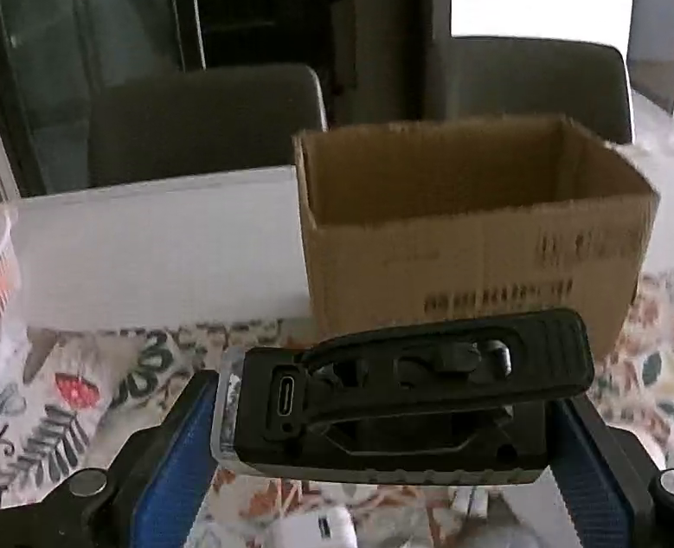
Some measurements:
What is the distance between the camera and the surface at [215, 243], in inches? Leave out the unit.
22.4
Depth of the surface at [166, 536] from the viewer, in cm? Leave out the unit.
7.9
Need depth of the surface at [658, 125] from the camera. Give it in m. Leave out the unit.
2.540
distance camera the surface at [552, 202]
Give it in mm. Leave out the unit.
461
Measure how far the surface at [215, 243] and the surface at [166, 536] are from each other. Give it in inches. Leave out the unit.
19.9
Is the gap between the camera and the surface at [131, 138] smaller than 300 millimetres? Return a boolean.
false
